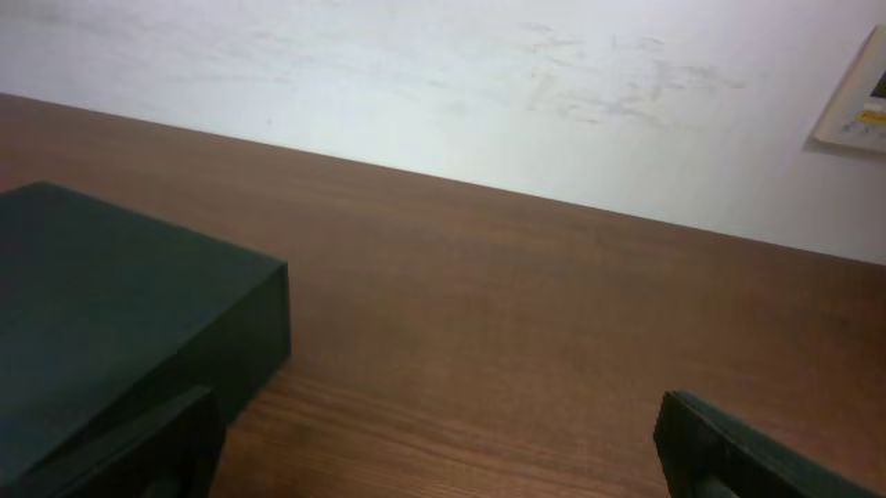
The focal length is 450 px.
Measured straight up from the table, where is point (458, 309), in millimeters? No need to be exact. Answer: 0mm
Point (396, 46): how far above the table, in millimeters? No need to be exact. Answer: 162mm
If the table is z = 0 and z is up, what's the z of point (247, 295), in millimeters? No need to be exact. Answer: 82mm
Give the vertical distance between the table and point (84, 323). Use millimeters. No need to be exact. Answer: 84mm
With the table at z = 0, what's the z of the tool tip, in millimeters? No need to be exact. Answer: 174mm
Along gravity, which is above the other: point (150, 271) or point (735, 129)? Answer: point (735, 129)
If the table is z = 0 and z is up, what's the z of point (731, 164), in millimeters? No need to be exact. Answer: 96mm
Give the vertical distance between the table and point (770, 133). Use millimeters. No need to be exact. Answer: 142mm
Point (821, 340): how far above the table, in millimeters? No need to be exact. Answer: 0mm
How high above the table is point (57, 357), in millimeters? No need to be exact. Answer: 84mm
